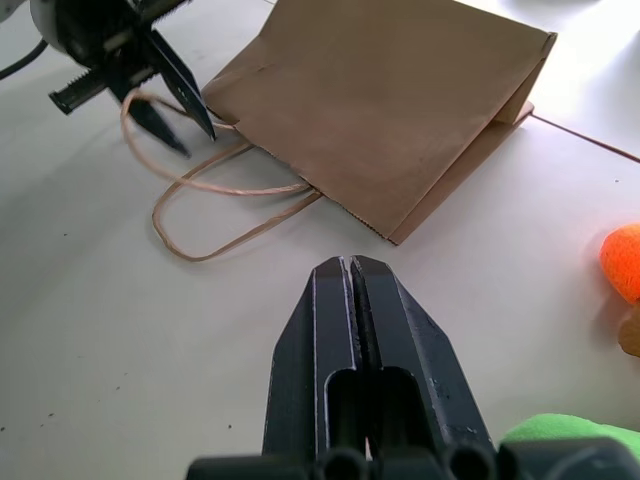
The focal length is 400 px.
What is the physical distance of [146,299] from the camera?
0.226 meters

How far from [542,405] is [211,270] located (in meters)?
0.185

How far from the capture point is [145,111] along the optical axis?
26.4cm

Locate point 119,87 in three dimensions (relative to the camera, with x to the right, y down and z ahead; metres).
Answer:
(-0.127, -0.099, 0.253)

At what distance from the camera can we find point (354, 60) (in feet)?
0.900

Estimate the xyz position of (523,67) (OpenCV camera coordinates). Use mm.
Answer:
(124, -103, 231)

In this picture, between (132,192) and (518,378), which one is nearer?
(518,378)

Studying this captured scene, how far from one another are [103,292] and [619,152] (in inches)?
13.89

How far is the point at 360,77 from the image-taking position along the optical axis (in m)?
0.270

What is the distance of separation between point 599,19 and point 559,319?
34.0 centimetres

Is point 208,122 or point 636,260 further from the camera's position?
point 208,122

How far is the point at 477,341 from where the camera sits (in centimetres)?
20.0

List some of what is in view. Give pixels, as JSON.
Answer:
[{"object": "bright green plush toy", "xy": [566, 433]}]

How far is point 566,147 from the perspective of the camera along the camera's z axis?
0.904ft

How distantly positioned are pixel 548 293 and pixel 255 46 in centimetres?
27.2

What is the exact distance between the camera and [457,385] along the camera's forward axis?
0.203 feet

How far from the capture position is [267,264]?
234mm
